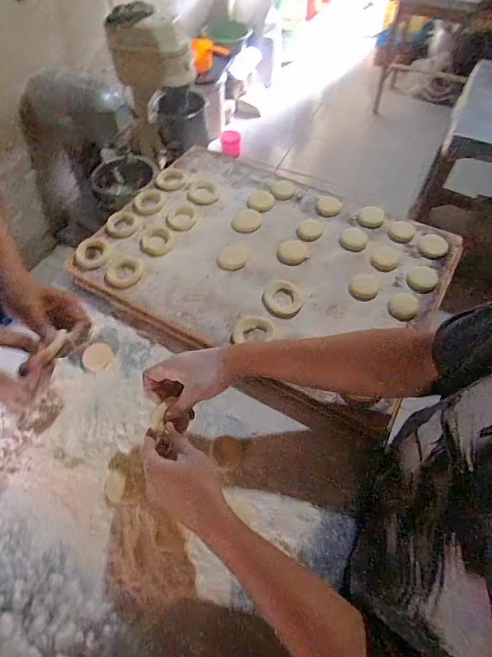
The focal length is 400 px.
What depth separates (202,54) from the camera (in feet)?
7.22

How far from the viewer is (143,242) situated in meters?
0.75

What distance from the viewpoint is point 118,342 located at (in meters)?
0.68

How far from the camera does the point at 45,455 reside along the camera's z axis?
556mm

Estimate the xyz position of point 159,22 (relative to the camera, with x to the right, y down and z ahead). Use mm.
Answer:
(-378, -1330, 1717)

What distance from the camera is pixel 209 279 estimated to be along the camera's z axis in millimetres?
700

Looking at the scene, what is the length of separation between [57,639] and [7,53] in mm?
2128

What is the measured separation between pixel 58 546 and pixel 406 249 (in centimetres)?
71.9

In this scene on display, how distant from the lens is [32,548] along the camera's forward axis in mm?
505

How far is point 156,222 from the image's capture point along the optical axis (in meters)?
0.77

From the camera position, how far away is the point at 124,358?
66.0 cm

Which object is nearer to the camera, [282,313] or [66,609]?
[66,609]

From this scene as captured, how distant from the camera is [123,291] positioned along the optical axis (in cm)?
69.3

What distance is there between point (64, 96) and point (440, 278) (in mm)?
1602

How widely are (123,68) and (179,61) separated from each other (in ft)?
0.87

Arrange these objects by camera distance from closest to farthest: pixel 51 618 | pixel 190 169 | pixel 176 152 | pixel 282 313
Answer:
pixel 51 618 < pixel 282 313 < pixel 190 169 < pixel 176 152

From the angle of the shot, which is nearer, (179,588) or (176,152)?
(179,588)

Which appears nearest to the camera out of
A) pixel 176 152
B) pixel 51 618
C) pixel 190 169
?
pixel 51 618

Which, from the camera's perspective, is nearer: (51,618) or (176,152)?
(51,618)

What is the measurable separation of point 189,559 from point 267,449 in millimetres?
170

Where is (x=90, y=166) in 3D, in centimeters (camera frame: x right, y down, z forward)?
(-73.3, -76.6, 186.4)

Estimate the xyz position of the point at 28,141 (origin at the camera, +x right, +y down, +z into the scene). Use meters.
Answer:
(-0.942, -0.812, 1.712)

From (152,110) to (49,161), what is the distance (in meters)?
0.56
